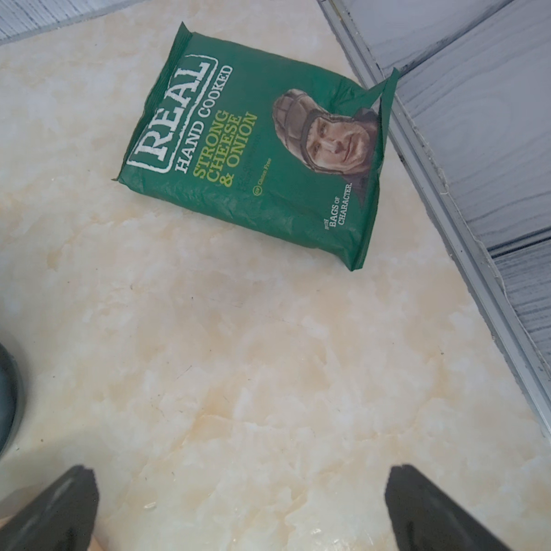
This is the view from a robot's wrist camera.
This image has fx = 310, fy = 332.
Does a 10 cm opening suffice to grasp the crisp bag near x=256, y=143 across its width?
no
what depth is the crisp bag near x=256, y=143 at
approximately 29.2 cm
